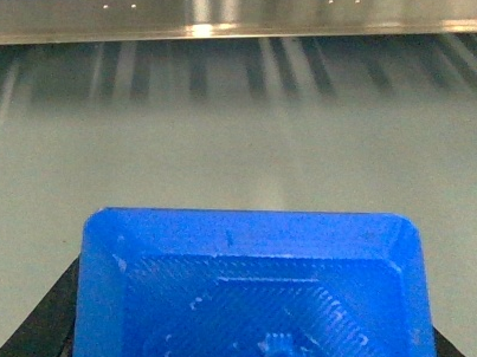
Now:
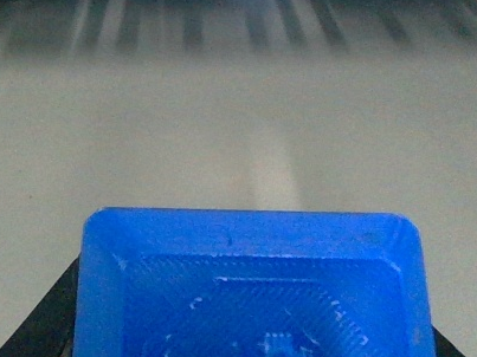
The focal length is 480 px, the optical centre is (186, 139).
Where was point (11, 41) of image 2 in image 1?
[35, 90]
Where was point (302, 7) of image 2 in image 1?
[296, 56]
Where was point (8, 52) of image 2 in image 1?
[33, 101]
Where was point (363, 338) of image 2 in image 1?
on the gripper
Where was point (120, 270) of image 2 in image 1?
on the gripper
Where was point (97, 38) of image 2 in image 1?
[113, 87]
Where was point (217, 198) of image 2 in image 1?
hidden
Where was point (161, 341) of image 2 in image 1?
on the gripper
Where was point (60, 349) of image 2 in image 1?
on the gripper
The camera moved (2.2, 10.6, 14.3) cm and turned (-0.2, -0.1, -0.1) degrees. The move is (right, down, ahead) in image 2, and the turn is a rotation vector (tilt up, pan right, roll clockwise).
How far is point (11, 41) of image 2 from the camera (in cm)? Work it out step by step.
Match in image 1: (35, 90)
Lens distortion: small
Corrected for the turn = (35, 90) rotated by (0.2, 0.1, 0.1) degrees = (36, 88)
Disparity in y = 88 - 41 = 47 px
Pixels from centre = 88 - 139 = -51 px
Depth = (focal length × move down - pixels from centre × move ahead) / disparity = (480 × 10.6 - (-51) × 14.3) / 47 = (5088 - (-729.3)) / 47 = 5817.3 / 47 = 123.8 cm
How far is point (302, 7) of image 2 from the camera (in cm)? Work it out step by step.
Match in image 1: (296, 56)
Lens distortion: small
Corrected for the turn = (296, 56) rotated by (0.2, 0.1, 0.1) degrees = (297, 54)
Disparity in y = 54 - 7 = 47 px
Pixels from centre = 54 - 139 = -85 px
Depth = (focal length × move down - pixels from centre × move ahead) / disparity = (480 × 10.6 - (-85) × 14.3) / 47 = (5088 - (-1215.5)) / 47 = 6303.5 / 47 = 134.1 cm
